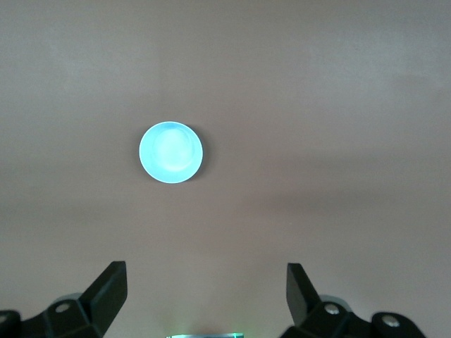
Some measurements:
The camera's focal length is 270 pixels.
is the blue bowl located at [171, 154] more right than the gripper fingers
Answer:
No
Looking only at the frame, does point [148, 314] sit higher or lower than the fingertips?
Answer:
Lower
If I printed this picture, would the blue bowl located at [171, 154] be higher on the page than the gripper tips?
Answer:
Yes
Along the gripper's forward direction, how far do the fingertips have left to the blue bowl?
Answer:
40.5 centimetres
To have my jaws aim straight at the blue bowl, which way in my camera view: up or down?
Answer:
Up
